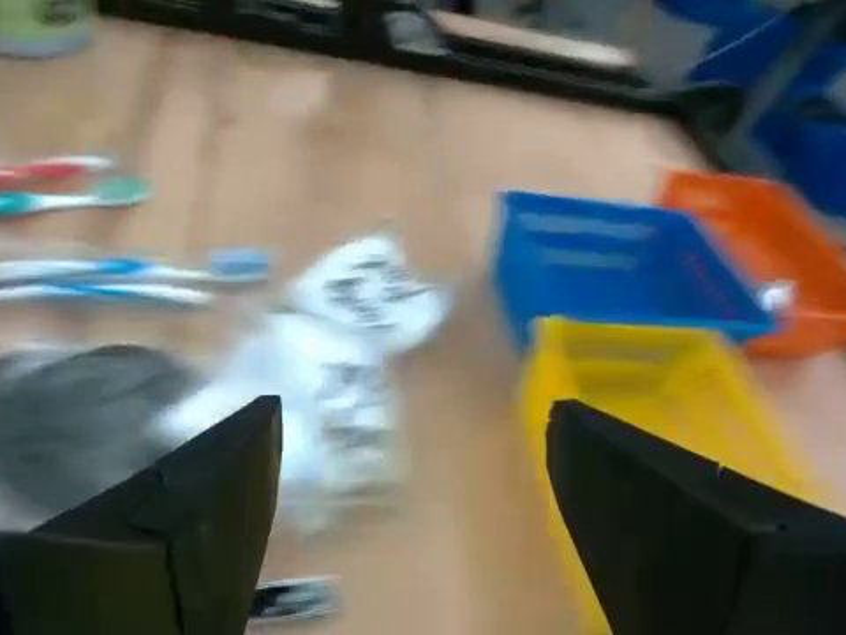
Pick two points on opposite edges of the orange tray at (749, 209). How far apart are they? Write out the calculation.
Actual size ≈ 16.3 cm
Edge pixels: (679, 172), (839, 345)
Size in pixels = √((839 − 679)² + (345 − 172)²) = 236 px
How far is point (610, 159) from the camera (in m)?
0.551
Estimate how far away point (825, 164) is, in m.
2.467
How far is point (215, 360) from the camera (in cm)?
30.2
